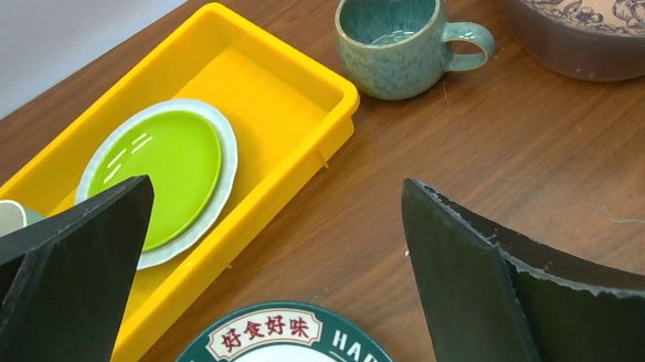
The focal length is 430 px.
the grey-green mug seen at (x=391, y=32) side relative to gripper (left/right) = Right
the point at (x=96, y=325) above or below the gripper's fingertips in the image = Below
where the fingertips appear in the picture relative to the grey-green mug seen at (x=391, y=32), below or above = Below
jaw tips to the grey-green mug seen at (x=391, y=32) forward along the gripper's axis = 28.3 centimeters
